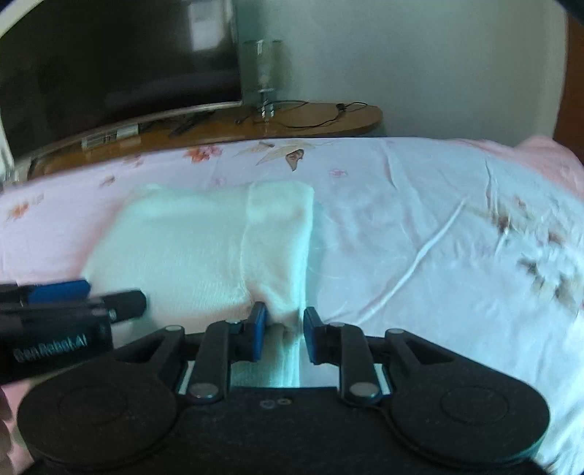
Query: how far away is point (x=57, y=185) from the camera in this shot
Use mm.
Result: Roughly 387 mm from the viewpoint.
Query: how far away is point (x=81, y=358) from the camera in this shot
Use mm.
Result: Roughly 96 mm from the viewpoint.
Query: how far away is point (x=238, y=334) from the camera in this shot
Use mm.
Result: Roughly 99 mm from the viewpoint.
Query: how far away is point (x=136, y=132) from the camera in this shot
Use mm.
Result: Roughly 812 mm from the viewpoint.
